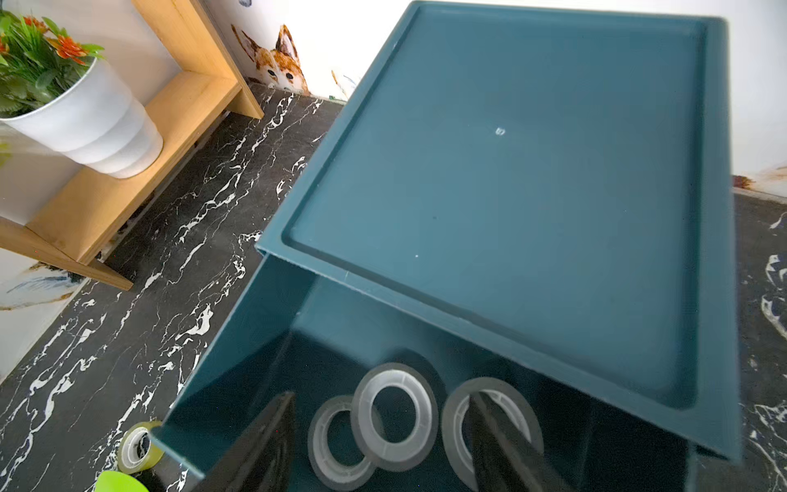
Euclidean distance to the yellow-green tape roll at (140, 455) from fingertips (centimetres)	38.9
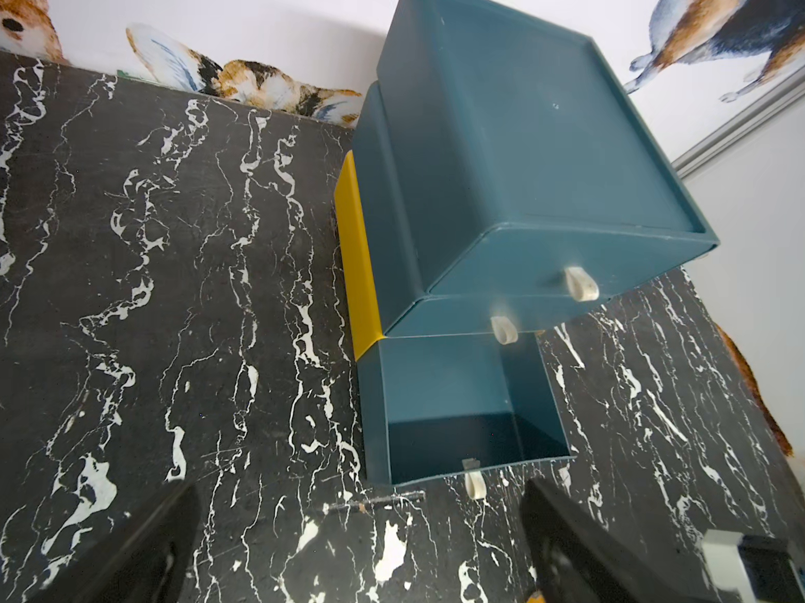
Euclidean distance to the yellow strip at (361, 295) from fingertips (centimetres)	23.8
